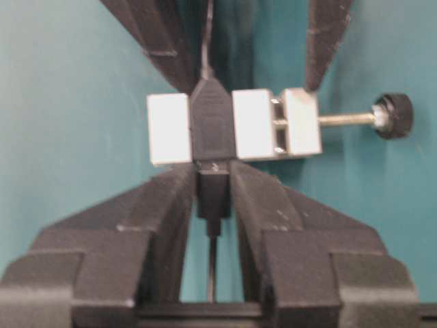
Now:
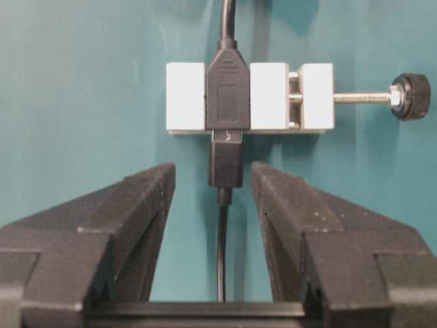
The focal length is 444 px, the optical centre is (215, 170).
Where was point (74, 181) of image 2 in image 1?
hidden
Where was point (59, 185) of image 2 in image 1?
hidden
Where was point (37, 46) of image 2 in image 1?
[21, 132]
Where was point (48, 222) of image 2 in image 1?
on the gripper
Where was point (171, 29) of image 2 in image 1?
hidden
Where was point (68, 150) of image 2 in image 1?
hidden
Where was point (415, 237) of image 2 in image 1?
on the gripper
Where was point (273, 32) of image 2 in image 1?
hidden
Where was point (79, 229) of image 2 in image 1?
on the gripper
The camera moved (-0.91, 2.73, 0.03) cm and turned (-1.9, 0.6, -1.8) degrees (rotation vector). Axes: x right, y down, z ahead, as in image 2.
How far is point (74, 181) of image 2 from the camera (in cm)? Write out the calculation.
Match in image 1: hidden, so can't triangulate
Estimated depth: about 18.7 cm
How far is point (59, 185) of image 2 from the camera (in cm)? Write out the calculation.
Match in image 1: hidden, so can't triangulate
Estimated depth: about 18.7 cm
